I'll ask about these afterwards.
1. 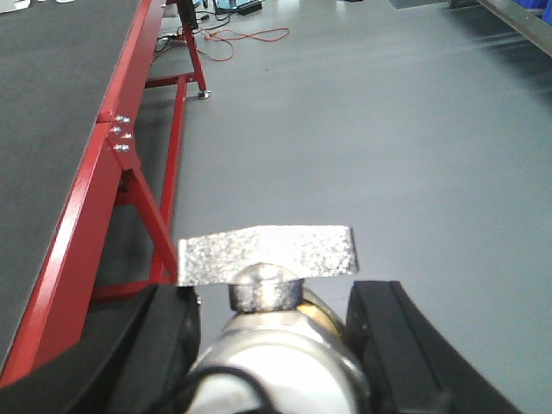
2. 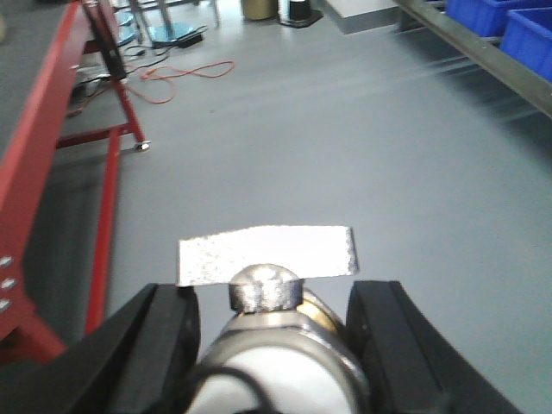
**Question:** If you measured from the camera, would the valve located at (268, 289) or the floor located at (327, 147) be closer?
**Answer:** The valve.

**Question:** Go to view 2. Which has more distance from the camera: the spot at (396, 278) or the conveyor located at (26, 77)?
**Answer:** The spot at (396, 278).

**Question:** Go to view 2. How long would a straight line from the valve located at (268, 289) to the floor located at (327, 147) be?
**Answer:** 1974 mm.

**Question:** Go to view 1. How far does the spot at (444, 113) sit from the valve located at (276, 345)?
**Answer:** 2283 mm.

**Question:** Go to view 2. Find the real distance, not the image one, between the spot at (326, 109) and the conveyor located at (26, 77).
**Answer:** 1592 mm.

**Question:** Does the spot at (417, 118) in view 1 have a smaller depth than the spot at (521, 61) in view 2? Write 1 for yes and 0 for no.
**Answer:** 0

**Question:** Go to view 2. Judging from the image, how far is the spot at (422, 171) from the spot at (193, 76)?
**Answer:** 1666 mm.

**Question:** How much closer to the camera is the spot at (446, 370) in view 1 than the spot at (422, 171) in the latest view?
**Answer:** 1730 mm.

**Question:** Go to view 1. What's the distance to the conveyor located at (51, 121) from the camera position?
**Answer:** 876 mm.

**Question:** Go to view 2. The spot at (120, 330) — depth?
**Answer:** 101 mm.

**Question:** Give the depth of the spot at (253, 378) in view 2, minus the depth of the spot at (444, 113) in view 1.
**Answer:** -2076 mm.

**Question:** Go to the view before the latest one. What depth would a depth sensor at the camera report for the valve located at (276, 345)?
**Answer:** 97 mm.

